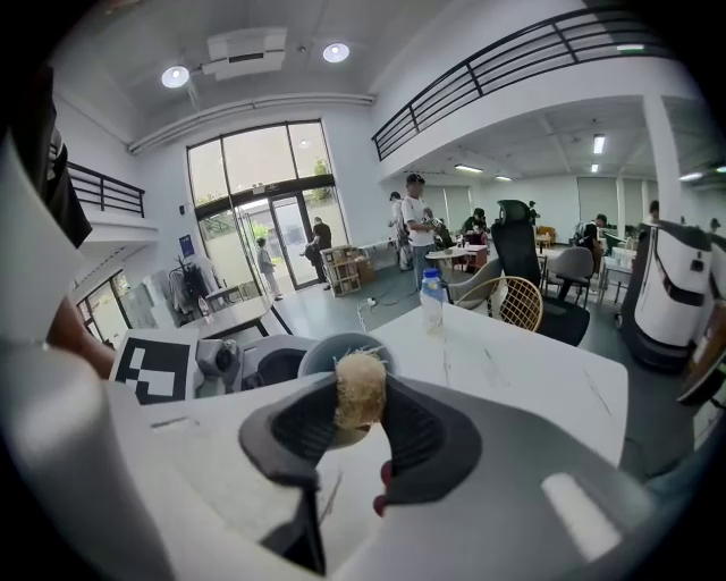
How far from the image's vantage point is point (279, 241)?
3849mm

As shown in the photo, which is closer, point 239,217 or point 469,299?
point 469,299

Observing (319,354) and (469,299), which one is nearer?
(319,354)

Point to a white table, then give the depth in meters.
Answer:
[512,376], 0.285 meters

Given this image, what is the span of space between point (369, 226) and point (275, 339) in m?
4.51

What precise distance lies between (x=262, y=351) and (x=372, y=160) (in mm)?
5161

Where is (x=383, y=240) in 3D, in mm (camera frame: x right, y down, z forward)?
(535, -1375, 4545)

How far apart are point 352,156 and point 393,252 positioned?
277.6 centimetres

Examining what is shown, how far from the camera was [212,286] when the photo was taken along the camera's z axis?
300.4cm

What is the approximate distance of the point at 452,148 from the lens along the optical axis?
8.988 ft

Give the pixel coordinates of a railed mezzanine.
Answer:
(512,69)

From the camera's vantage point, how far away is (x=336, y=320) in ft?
7.88

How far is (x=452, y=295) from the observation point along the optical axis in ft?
3.58

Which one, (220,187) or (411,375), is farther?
(220,187)

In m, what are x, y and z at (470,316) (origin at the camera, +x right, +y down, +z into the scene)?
(0.367, 0.089, 0.534)

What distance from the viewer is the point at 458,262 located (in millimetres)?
3315

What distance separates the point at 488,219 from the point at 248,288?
780.0 cm

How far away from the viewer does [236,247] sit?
351.8cm

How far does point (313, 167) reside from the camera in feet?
12.25
